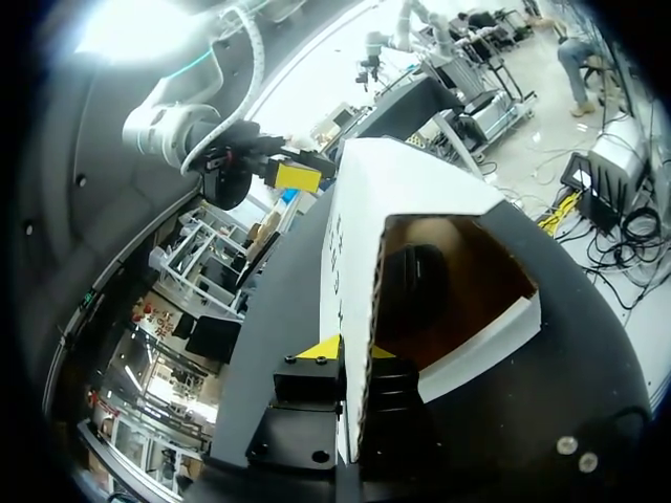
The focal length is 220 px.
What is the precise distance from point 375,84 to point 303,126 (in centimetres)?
172.0

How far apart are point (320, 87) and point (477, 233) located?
15.532 ft

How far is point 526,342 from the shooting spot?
0.283 ft

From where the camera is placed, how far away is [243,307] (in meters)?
1.769

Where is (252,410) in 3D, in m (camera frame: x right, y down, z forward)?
(-0.158, 0.257, 0.286)

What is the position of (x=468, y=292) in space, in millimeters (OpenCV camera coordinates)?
(89, 25, 141)

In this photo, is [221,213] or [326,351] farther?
[221,213]

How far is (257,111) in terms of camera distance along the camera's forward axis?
11.854ft

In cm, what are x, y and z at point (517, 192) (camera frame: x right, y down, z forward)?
(96.2, -37.3, 91.7)

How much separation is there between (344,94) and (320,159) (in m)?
4.536

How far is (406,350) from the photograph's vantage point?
0.509 ft

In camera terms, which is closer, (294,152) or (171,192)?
(294,152)

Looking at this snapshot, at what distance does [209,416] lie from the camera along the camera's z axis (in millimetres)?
3073

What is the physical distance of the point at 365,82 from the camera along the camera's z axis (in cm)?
152.7

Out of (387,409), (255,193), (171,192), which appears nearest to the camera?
(387,409)

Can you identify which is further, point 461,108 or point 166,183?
point 166,183

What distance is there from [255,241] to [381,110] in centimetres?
129.7

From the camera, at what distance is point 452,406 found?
0.100 metres

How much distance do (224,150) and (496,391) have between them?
299 mm

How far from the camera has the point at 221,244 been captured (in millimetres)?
3305

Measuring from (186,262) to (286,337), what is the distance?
3068 mm

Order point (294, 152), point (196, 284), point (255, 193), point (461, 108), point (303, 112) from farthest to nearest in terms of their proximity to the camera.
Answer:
point (255, 193), point (303, 112), point (196, 284), point (461, 108), point (294, 152)

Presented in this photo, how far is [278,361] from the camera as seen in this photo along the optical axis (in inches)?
12.37
